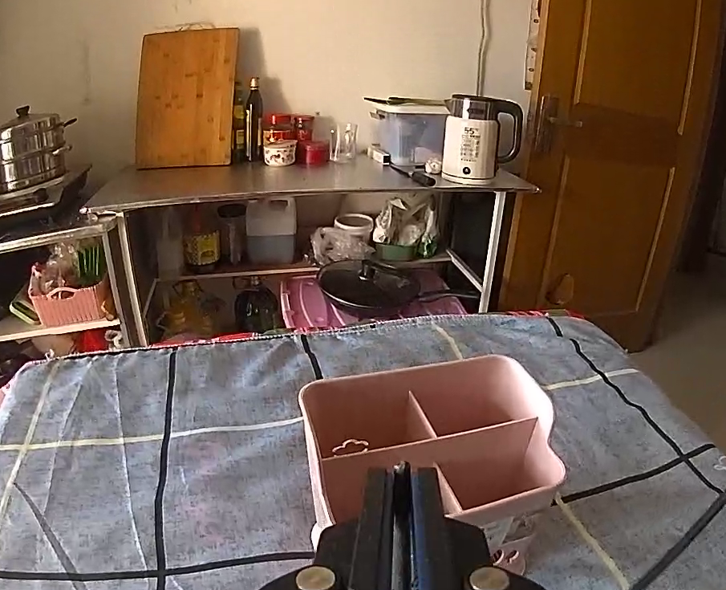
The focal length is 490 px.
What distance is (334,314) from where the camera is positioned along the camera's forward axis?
1.45 metres

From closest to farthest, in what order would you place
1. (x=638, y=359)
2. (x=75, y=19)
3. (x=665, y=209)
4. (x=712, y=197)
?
1. (x=75, y=19)
2. (x=665, y=209)
3. (x=638, y=359)
4. (x=712, y=197)

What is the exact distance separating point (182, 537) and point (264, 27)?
1.49 m

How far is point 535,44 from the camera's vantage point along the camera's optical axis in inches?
49.79

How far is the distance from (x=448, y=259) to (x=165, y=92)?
3.568 ft

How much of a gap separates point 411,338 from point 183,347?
0.28 metres

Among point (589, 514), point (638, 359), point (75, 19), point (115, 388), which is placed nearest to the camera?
point (589, 514)

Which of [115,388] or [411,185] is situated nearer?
[115,388]

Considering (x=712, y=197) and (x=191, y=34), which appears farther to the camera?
(x=712, y=197)

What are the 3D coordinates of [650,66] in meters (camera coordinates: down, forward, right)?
(-0.798, 1.314, 0.922)

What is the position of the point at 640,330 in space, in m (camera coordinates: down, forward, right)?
(0.125, 1.857, 1.173)

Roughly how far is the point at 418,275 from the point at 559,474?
54.51 inches

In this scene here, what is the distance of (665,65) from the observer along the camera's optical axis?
4.338 feet

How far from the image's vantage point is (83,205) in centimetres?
116.7

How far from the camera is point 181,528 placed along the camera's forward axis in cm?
33.9

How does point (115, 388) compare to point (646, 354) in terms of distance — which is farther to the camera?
point (646, 354)

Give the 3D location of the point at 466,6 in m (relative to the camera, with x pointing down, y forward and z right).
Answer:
(-1.013, 1.474, 0.329)

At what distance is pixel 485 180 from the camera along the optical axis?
1296 millimetres

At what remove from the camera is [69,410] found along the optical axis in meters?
0.46

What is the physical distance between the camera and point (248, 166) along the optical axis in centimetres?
145.1

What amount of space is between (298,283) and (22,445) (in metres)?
1.20

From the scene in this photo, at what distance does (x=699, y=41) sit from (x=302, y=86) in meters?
1.40

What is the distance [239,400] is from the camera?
48.9 cm
